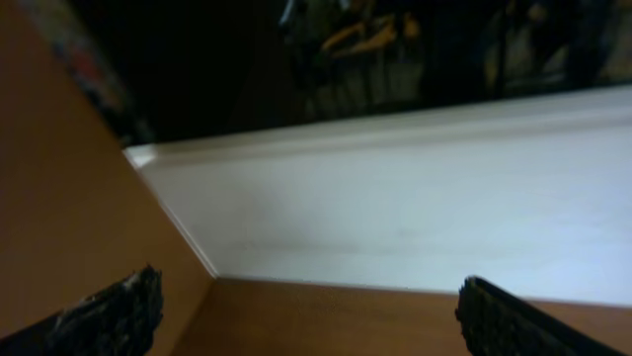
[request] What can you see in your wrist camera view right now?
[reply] Brown surfaces, a white panel-like band, a dark glossy area and two dark gripper tips
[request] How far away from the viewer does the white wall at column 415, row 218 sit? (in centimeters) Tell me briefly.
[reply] 56 centimeters from the camera.
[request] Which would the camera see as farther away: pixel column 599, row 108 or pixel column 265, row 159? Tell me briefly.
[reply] Probably pixel column 265, row 159.
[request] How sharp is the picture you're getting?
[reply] It's quite blurry, with soft edges throughout.
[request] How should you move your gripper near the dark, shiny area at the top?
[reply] Slowly and gently, without bumping or scratching it
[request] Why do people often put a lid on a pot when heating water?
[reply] A lid keeps the heat in, so the water boils sooner.
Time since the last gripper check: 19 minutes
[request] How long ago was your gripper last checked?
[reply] 19 minutes ago
